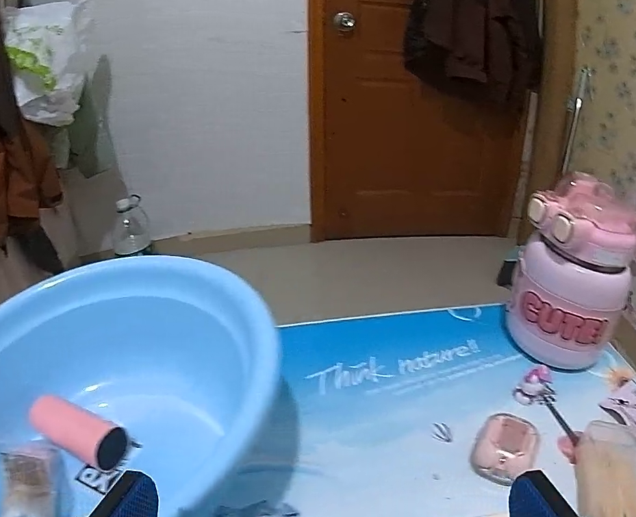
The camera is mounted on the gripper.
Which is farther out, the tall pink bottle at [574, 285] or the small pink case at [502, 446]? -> the tall pink bottle
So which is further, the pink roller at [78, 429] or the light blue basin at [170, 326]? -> the light blue basin
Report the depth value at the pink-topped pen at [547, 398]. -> about 0.29 meters
